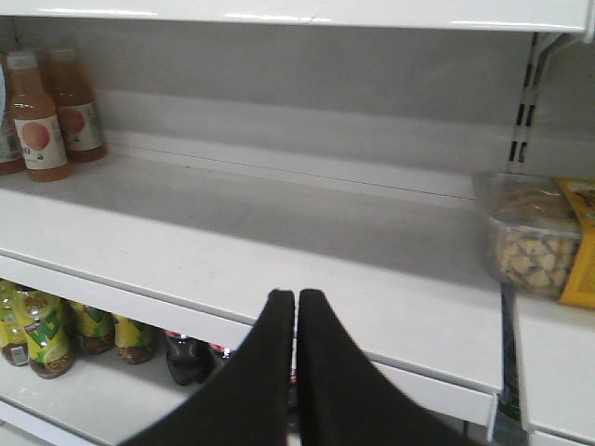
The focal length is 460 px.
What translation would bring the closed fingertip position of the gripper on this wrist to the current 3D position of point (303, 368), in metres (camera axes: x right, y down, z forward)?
(0.001, 0.003, -0.025)

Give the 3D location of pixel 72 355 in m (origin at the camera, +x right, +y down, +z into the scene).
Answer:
(-0.386, 0.251, 0.791)

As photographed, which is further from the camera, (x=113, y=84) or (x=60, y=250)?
(x=113, y=84)

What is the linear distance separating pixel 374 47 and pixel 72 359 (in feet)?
2.300

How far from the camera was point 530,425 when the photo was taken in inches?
12.94

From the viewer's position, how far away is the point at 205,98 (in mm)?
779

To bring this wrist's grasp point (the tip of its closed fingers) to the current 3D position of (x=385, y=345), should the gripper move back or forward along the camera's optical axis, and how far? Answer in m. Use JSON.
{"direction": "forward", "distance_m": 0.286}

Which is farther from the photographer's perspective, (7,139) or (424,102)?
(7,139)

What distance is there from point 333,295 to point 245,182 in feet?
1.145

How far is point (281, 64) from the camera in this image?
2.296 feet

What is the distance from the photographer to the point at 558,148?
1.967 ft

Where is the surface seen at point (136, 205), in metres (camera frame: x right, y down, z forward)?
(-0.242, -0.004, 0.688)

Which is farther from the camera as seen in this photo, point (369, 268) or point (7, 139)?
point (7, 139)

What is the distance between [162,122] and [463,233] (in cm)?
55.1

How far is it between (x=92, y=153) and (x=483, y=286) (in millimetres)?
710

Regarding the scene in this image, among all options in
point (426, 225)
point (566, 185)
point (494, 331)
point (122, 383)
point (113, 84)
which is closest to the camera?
point (494, 331)

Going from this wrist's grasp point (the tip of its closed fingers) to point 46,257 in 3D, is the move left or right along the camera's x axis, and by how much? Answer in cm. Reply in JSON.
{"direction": "left", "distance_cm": 30.1}

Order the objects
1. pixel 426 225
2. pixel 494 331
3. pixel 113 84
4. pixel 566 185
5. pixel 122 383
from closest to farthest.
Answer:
1. pixel 494 331
2. pixel 566 185
3. pixel 426 225
4. pixel 122 383
5. pixel 113 84

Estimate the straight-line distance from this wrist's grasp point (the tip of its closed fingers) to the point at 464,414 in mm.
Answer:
316

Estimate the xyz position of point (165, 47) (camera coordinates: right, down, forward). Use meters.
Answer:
(-0.221, -0.267, 0.767)

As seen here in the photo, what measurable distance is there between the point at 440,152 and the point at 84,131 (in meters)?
0.616

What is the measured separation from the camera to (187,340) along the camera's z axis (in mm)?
679

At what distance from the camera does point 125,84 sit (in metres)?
0.832

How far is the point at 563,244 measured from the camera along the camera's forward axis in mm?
433

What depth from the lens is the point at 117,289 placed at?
0.504 metres

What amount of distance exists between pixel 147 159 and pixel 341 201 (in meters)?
0.406

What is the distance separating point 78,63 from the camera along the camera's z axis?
0.842 m
